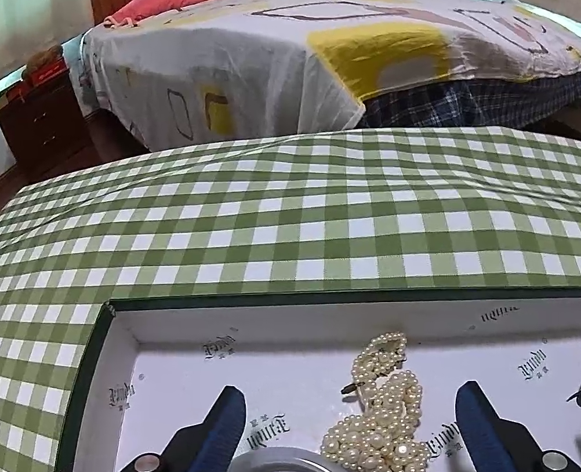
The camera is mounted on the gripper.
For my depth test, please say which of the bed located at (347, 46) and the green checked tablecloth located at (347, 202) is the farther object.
The bed
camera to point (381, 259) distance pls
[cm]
Around 18.6 cm
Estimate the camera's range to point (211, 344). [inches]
Around 6.2 in
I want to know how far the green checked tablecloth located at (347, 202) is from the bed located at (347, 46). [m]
Around 0.225 m
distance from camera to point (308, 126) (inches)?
Around 14.5 in
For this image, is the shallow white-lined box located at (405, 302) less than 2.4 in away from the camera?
Nope
